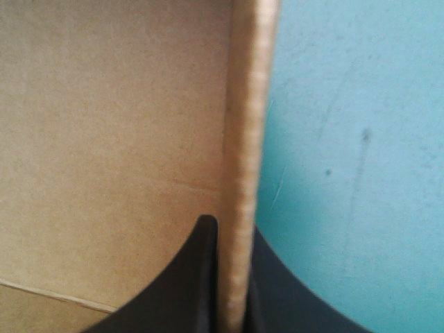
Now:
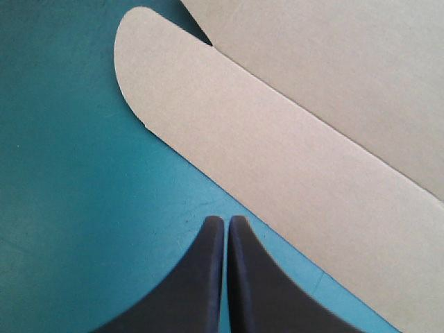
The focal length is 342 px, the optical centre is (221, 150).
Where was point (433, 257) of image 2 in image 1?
out of view
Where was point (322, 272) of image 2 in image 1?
out of view
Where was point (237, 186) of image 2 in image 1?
out of view
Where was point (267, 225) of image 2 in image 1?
out of view
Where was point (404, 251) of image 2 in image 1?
out of view
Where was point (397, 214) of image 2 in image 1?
out of view
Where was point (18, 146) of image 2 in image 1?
out of view
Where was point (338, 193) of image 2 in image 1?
out of view
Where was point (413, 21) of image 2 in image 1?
out of view
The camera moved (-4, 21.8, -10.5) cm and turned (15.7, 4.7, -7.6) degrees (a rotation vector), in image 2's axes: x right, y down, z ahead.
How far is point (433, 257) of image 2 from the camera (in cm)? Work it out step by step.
In image 1: out of view, so can't triangulate
Estimated depth ≈ 27.5 cm
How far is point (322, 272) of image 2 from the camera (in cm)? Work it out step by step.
In image 1: out of view, so can't triangulate
Estimated depth ≈ 27.4 cm
